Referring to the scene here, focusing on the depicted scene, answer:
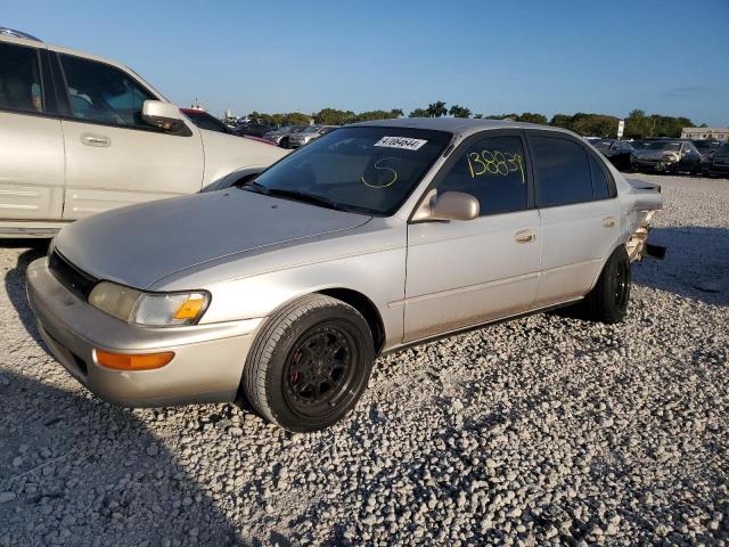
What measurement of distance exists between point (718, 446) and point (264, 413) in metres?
2.25

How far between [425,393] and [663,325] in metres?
2.51

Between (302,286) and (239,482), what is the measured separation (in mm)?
858

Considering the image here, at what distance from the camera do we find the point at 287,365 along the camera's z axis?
2518mm

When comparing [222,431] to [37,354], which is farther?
[37,354]

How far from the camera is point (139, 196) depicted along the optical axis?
4707 millimetres

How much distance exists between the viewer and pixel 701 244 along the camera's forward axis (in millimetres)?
7938

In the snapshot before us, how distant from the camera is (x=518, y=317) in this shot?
371 cm

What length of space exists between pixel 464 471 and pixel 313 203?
1.61m

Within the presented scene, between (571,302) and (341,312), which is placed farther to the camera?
(571,302)

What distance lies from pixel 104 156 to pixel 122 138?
9.2 inches

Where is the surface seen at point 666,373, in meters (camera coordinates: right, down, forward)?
(1.95, 0.64, 3.64)

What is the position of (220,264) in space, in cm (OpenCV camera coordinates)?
(-61, -4, 238)

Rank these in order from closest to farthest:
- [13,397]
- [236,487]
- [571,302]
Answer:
[236,487] → [13,397] → [571,302]

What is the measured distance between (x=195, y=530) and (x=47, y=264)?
1717 mm

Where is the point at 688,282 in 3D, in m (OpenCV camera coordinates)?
(3.42, 0.09, 5.95)

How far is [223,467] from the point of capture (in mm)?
2385

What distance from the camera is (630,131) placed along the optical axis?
58.6 m

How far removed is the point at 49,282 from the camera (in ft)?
9.07

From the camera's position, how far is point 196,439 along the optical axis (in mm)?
2564

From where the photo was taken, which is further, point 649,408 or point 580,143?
point 580,143

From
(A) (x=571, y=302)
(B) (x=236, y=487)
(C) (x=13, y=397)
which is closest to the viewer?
(B) (x=236, y=487)

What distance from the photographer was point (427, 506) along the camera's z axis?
2223 millimetres
